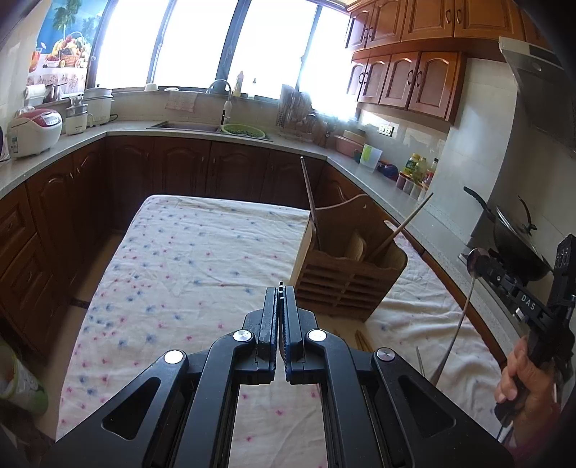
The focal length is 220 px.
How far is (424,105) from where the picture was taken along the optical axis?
2.688 feet

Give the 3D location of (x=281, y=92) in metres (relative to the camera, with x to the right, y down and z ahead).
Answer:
(0.032, -1.101, 1.451)

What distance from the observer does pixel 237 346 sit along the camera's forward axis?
68mm

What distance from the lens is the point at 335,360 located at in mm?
60

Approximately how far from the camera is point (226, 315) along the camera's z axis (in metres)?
0.296

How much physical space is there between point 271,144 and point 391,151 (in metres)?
0.945

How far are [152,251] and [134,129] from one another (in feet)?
3.887

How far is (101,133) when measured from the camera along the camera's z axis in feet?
2.993

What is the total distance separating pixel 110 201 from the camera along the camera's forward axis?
1.216 m

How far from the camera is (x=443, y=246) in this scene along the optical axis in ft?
1.930

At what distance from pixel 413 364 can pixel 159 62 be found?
94.39 inches

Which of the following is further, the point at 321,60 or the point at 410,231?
the point at 321,60

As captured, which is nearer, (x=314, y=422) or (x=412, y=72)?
(x=314, y=422)

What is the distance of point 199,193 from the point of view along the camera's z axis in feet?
4.396

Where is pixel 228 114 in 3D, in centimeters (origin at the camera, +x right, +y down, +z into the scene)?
(-36.2, -90.1, 143.9)

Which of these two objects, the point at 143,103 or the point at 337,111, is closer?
the point at 143,103

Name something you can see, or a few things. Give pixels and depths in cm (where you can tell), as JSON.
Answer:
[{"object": "wooden utensil holder", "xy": [347, 274], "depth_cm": 28.7}, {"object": "rice cooker", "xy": [34, 131]}, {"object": "cloth-covered table", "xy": [201, 259], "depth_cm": 38.0}, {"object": "wok", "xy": [518, 238]}, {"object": "sink", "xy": [187, 125]}]

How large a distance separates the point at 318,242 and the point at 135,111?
6.335 ft
